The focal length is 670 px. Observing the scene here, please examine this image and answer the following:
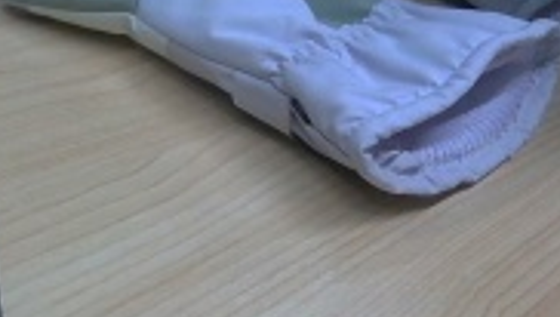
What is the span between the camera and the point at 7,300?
16.8 centimetres

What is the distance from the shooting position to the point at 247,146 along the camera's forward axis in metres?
0.237

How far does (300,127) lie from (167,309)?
81 mm

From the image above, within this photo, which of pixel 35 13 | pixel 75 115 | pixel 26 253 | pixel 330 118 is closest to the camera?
pixel 26 253

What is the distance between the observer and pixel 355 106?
0.666ft

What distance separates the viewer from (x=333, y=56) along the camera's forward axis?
224mm

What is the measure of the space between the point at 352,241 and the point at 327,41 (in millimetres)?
75

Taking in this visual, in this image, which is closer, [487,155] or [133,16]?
[487,155]

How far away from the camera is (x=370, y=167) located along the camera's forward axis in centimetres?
20.0

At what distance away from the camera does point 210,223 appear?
20.0 cm

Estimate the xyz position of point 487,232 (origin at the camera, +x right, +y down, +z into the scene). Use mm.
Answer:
(63, 23, 204)

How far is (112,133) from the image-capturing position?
238 mm

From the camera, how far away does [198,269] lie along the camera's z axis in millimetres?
183

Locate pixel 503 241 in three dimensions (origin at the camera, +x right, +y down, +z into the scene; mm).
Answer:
(67, 25, 201)

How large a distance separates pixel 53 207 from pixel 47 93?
75 mm

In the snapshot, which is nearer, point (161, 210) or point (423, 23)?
point (161, 210)

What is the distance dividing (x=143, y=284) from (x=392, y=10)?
139 mm

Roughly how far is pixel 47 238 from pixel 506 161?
157 millimetres

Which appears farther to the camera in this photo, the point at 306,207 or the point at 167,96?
the point at 167,96

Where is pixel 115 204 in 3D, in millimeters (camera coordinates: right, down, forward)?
(-51, 14, 205)

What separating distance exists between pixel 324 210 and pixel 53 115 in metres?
0.110

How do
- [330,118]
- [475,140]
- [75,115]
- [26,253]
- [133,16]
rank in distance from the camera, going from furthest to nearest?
[133,16] > [75,115] > [475,140] > [330,118] > [26,253]

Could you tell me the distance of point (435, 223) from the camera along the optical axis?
207 mm
